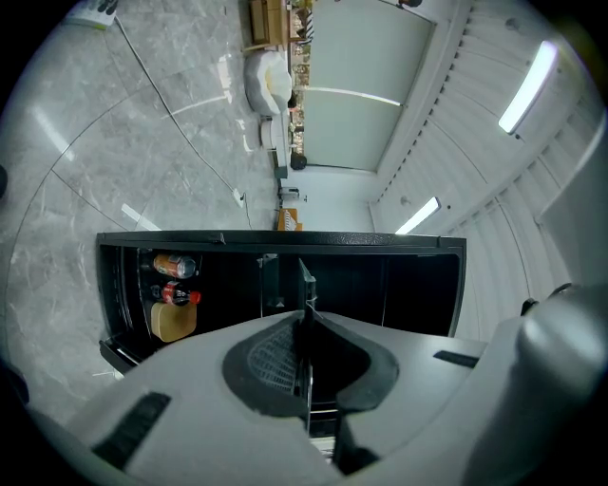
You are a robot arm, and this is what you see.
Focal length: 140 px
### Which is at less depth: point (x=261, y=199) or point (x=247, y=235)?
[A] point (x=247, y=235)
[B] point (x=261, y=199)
A

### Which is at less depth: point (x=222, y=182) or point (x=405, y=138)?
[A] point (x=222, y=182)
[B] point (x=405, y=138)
A

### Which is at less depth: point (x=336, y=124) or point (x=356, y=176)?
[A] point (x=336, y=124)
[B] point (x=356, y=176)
A

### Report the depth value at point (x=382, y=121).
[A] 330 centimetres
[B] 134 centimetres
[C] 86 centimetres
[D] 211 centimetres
D

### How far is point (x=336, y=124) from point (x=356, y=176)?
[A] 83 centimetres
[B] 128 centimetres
B

